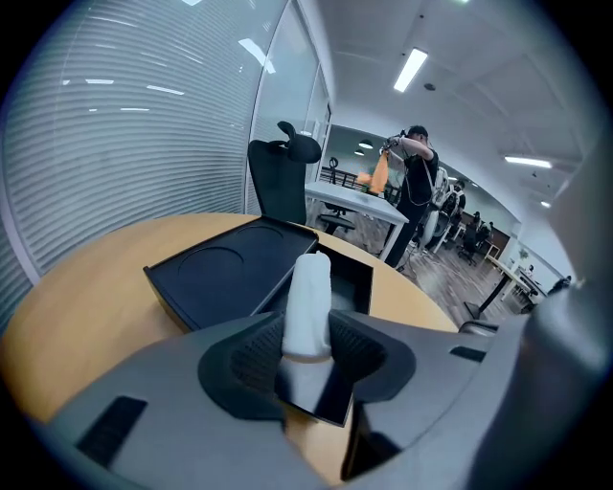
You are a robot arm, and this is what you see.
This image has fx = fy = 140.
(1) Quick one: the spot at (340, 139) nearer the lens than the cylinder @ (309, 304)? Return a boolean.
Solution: False
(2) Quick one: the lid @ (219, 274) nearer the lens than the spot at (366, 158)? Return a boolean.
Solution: True
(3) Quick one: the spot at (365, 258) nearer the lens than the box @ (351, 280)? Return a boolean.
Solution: False
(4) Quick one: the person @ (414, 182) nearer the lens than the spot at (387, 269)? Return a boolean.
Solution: False
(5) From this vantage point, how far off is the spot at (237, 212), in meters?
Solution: 0.935 m
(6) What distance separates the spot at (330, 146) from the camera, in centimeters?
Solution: 396.5 cm
